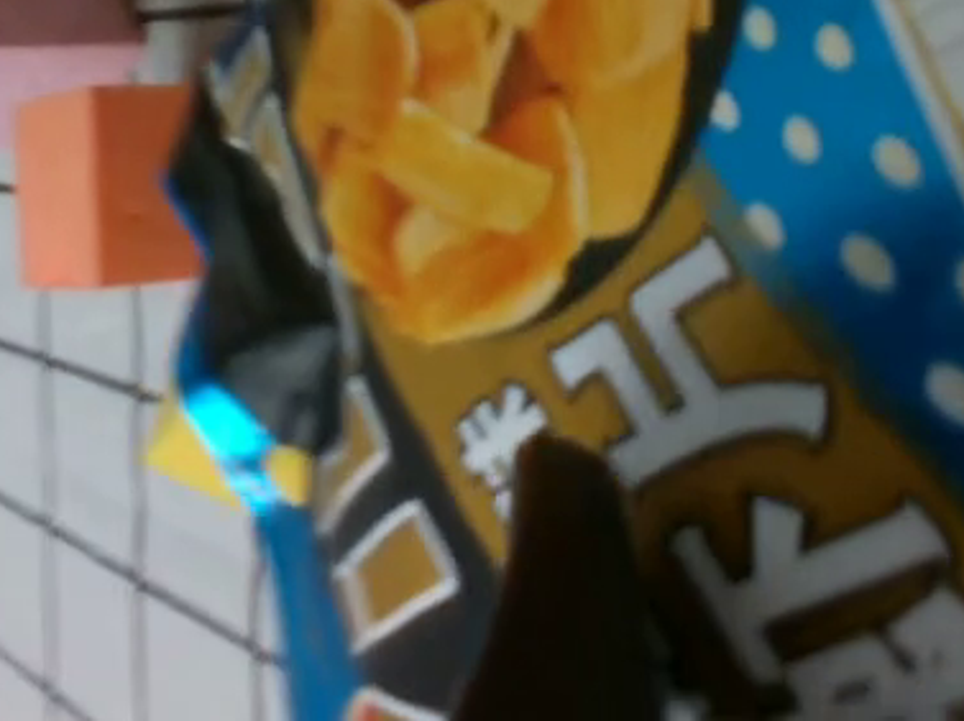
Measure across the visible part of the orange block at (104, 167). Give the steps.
Actual size ≈ 3.2 cm
Edges: (100, 86), (112, 286)
Size in pixels = √((112 − 100)² + (286 − 86)²) = 200 px
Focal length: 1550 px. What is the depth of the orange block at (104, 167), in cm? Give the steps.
Depth = focal length × actual size ÷ size in pixels = 1550 × 3.2 ÷ 200 = 24.8 cm
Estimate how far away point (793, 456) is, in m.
0.117
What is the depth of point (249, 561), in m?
0.275
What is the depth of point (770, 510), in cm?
11.9
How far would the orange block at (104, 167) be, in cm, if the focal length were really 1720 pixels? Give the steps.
Depth = focal length × actual size ÷ size in pixels = 1720 × 3.2 ÷ 200 = 27.5 cm
